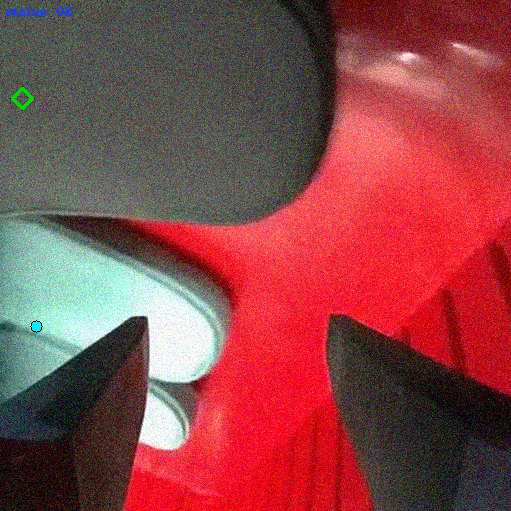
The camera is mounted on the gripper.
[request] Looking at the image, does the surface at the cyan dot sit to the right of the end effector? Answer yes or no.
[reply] No.
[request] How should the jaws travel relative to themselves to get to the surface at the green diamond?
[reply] Move 6.0 cm to the left, 5.2 cm up and 3.7 cm forward.
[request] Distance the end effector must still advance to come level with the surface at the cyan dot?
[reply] Close to 15.1 cm.
